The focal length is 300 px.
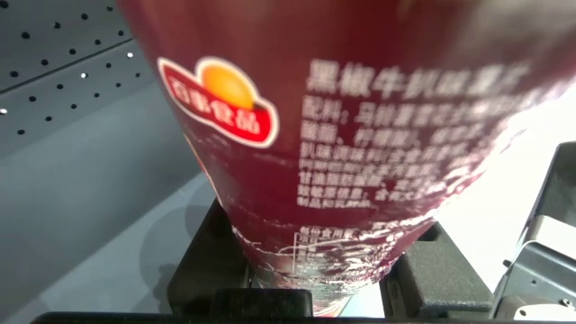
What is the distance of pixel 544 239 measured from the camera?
0.36 metres

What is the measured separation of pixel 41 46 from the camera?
0.25 m

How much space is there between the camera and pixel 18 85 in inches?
10.10

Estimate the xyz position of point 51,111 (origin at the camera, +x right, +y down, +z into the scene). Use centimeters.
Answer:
(-23.0, -5.3, 28.3)

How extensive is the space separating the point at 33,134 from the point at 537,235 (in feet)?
1.89

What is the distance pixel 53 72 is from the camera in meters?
0.27

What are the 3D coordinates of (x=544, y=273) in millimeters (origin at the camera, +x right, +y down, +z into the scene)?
(318, 133, 359)

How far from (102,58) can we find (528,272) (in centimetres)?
55.6

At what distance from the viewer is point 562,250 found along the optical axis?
1.136 ft

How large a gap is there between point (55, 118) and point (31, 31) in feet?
0.27

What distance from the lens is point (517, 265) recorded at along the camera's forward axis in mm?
373

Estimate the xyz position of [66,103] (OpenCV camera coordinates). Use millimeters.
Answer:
(-221, -63, 290)

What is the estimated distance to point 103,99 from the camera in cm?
31.8

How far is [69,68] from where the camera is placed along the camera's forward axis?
10.99 inches

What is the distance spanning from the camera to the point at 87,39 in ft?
0.91
